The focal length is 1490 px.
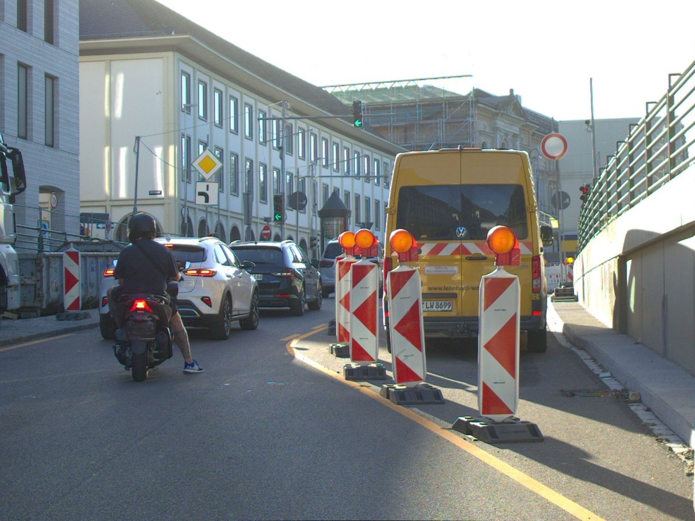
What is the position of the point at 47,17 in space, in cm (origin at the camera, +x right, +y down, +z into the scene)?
(-1045, -840, 5184)

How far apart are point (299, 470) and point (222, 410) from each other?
10.7 feet

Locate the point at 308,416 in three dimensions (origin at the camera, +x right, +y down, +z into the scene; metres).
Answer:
(-0.33, 1.29, 12.40)

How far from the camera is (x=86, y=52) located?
2180 inches

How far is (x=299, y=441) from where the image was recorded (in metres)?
10.8

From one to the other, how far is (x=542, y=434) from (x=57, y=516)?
160 inches

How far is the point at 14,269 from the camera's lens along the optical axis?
74.9ft

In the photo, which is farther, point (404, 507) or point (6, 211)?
point (6, 211)

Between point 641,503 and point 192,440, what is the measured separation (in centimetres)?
364

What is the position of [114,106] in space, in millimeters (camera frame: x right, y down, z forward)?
(-10685, -7055, 68395)

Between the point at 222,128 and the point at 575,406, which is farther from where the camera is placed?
the point at 222,128

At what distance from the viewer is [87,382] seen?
593 inches

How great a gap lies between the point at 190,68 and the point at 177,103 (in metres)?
1.67

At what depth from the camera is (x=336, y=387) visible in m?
14.6

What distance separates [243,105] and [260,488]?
67.9m

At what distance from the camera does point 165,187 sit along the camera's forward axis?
67.7 meters

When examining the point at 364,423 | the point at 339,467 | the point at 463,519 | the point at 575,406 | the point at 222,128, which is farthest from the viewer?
the point at 222,128

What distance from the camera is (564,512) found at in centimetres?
814

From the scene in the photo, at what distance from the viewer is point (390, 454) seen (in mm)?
10246

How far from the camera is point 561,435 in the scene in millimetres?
11150

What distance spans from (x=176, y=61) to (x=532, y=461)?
195ft

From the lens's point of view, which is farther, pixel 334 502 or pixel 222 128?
pixel 222 128

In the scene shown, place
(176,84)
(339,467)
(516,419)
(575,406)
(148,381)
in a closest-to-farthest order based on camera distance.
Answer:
(339,467) → (516,419) → (575,406) → (148,381) → (176,84)
